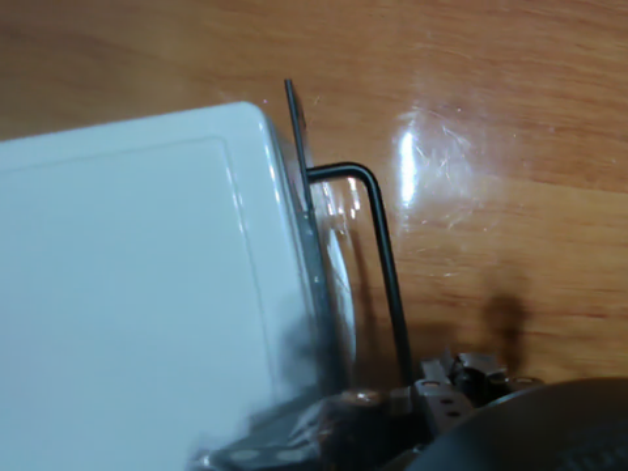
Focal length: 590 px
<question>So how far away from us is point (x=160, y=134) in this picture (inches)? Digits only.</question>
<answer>8.1</answer>
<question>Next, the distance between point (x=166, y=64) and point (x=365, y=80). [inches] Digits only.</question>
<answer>5.4</answer>
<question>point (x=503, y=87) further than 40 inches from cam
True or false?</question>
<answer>False</answer>
